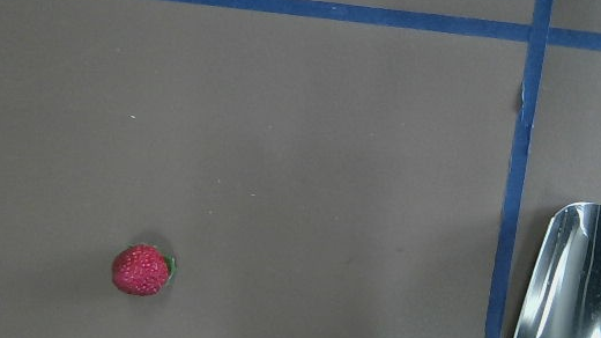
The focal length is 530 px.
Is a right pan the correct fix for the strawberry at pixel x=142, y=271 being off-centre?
no

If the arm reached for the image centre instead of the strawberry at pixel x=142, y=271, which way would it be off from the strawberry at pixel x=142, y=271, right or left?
right

